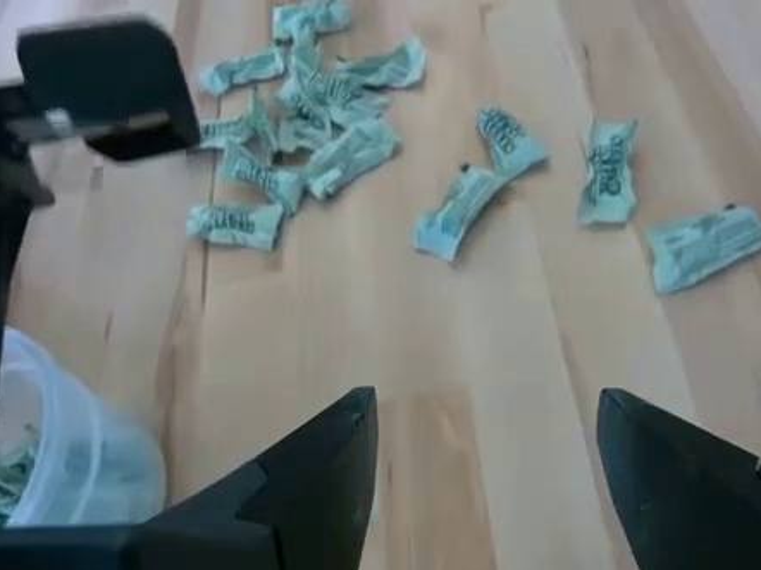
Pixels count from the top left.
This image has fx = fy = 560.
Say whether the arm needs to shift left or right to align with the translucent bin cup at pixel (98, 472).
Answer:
left
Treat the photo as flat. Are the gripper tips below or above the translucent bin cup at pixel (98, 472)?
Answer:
In the photo, the gripper tips are above the translucent bin cup at pixel (98, 472).
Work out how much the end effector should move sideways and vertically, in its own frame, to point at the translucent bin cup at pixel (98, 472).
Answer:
You'd move 5.2 inches to the left and 2.5 inches down.
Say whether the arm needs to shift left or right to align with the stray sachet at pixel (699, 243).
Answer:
right
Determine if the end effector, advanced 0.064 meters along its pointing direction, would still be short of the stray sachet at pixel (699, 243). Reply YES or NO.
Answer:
YES
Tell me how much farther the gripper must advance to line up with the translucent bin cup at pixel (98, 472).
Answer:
Looks like 2.7 inches.
